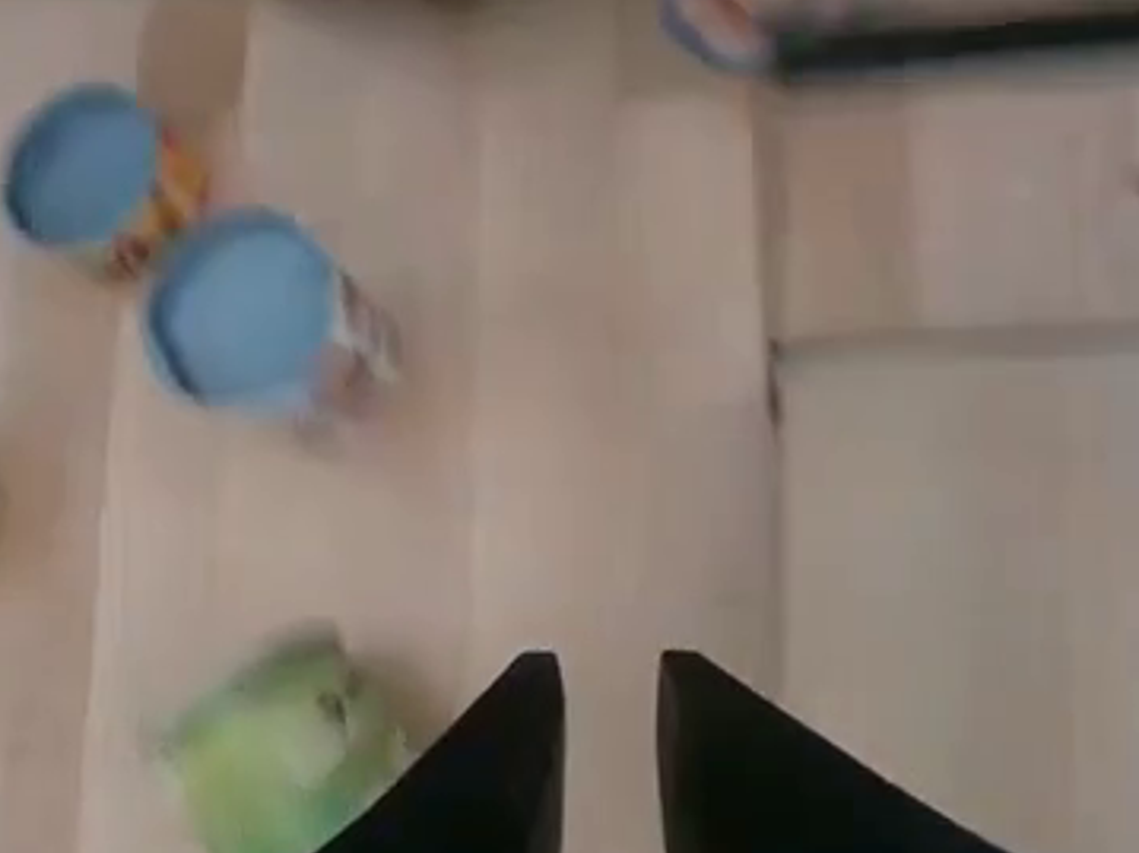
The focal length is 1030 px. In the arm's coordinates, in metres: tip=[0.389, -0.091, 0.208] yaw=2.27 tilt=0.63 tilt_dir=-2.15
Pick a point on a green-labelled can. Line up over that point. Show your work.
Green-labelled can: pixel (277, 762)
Where the gripper would land: (688, 746)
Gap right in the image ≈ -0.106 m
Gap up in the image ≈ -0.005 m
Image right, in the arm's axes = (cos(yaw), sin(yaw)) = (cos(2.27), sin(2.27)) = (-0.644, 0.765)
Image up, in the arm's axes = (-sin(yaw), cos(yaw)) = (-0.765, -0.644)
Move = gap right * image right + gap up * image up = -0.106 * (-0.644, 0.765) + (-0.005) * (-0.765, -0.644) = (0.072, -0.078) m
Target = tip + move = (0.389, -0.091) + (0.072, -0.078) = (0.461, -0.169) m
Distance to move = sqrt(0.072^2 + (-0.078)^2) = 0.106 m
Lined up to begin with (within 0.02 m)? 0.106 >= 0.02, so no
